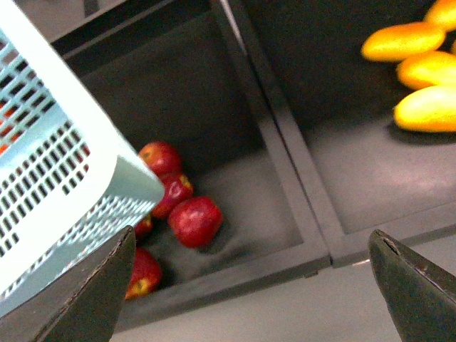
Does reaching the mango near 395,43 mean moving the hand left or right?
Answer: Right.
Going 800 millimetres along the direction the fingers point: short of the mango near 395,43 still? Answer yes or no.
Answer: No.
